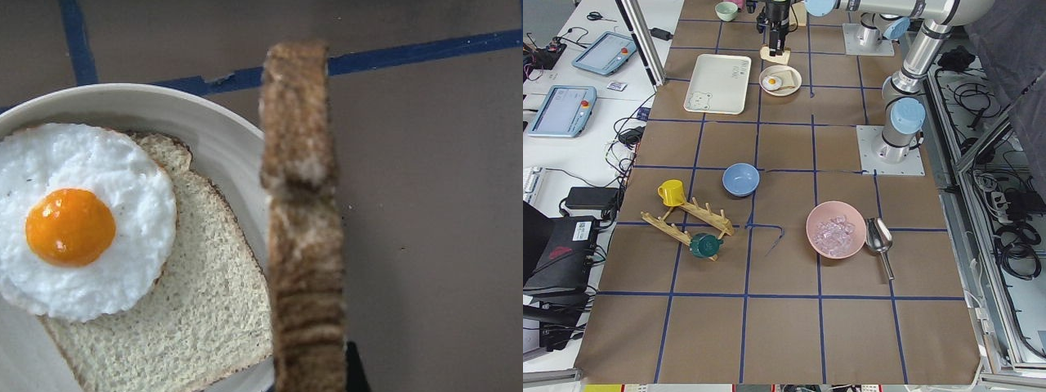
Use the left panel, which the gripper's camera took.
**When you look at this picture and think about how far things are from the camera, which would you say is nearer, the surface at [491, 229] or the egg seen at [69, 222]? Use a full sentence.**
Checking the surface at [491, 229] against the egg seen at [69, 222], the one with less depth is the egg seen at [69, 222].

**Relative to the camera, is the surface at [25, 327] farther off than the surface at [306, 293]? Return a boolean.**
True

**I want to know how far the surface at [421, 190] is from the camera. (in inches) Use a full sentence.**
In this image, the depth of the surface at [421, 190] is roughly 11 inches.

**Say how far the surface at [306, 293] is from the egg seen at [69, 222]. (in inches) Use a full sentence.**
The straight-line distance between the surface at [306, 293] and the egg seen at [69, 222] is 6 inches.

